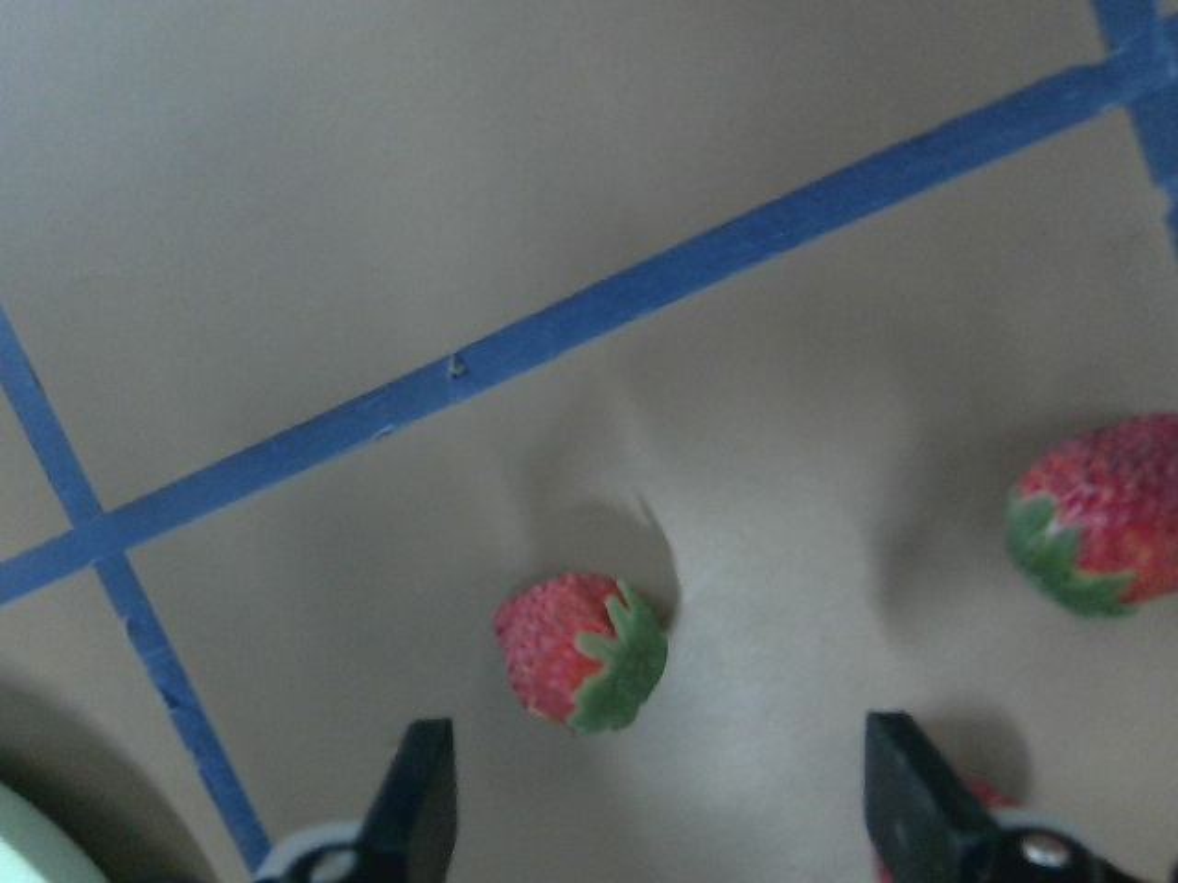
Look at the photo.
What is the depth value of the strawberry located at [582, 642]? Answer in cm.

about 17.5 centimeters

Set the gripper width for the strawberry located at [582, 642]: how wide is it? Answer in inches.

about 1.3 inches

